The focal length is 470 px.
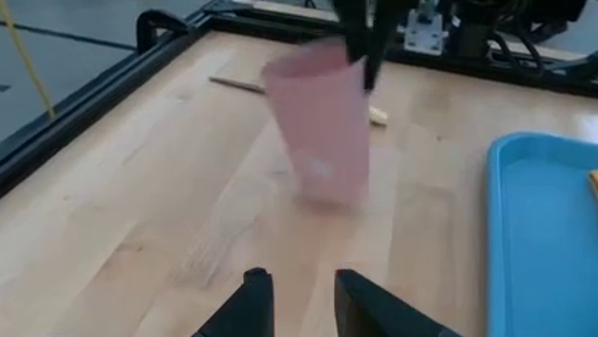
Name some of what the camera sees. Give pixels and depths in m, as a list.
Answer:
- cup [317,127]: 0.326 m

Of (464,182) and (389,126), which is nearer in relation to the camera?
(464,182)

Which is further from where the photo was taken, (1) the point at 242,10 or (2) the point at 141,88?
(1) the point at 242,10

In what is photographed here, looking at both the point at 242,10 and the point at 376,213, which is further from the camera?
the point at 242,10

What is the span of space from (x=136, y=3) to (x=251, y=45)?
3079 millimetres

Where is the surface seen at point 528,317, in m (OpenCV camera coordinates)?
(0.152, 0.100, 0.318)

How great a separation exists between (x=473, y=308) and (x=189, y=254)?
199mm

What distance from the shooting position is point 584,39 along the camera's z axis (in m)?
0.936

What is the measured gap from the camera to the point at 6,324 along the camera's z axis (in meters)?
0.260

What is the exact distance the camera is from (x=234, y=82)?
0.561m

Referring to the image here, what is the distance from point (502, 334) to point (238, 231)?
0.621ft

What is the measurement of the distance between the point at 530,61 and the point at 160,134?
503mm

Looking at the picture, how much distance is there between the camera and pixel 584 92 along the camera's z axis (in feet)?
2.095

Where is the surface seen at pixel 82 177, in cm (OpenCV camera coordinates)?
(-18.5, 0.8, 38.4)

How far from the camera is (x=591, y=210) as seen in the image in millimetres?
428

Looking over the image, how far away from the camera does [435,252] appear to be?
361mm

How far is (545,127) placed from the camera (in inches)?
21.83

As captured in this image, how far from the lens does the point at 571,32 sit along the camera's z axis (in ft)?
3.108
